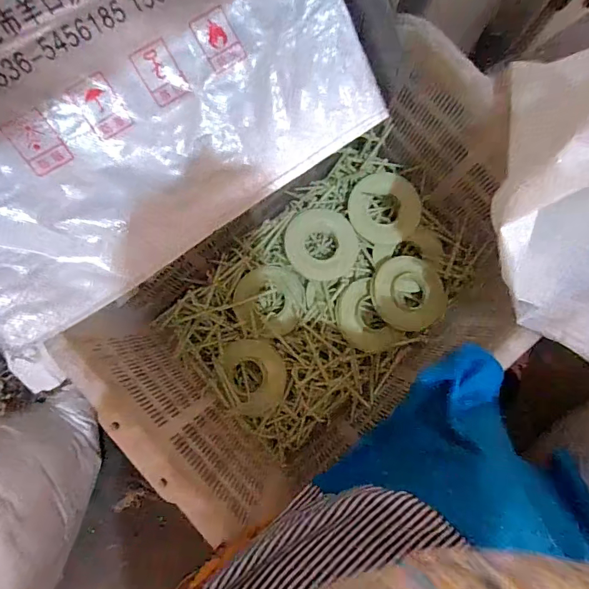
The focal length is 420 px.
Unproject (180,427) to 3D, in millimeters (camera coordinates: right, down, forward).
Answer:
(-161, 187, 587)

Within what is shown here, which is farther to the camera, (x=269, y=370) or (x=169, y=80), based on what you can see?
(x=269, y=370)

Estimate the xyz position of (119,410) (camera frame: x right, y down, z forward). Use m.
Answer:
(-0.210, 0.139, 0.500)

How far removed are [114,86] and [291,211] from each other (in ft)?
1.154

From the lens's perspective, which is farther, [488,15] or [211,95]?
[488,15]

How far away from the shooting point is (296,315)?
2.443 ft

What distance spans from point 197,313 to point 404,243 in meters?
0.407

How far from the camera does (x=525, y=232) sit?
45.3 cm

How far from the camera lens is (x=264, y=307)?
75.6 centimetres

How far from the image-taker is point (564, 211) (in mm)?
519

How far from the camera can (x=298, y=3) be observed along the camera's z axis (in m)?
0.516

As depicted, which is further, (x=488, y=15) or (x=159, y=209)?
(x=488, y=15)

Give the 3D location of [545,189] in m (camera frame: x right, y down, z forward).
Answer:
(0.249, -0.105, 0.415)

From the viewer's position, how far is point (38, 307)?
48.5 cm

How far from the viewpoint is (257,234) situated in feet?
2.448

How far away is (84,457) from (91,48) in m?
0.581

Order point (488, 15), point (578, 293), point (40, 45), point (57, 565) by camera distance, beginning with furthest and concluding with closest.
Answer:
1. point (488, 15)
2. point (57, 565)
3. point (578, 293)
4. point (40, 45)

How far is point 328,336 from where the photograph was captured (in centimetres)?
72.8

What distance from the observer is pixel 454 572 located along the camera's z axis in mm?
232

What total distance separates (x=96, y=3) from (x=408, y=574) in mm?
591

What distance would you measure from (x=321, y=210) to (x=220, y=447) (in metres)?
0.439

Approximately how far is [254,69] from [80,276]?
0.335 meters

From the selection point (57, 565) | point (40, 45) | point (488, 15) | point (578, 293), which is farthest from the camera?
point (488, 15)
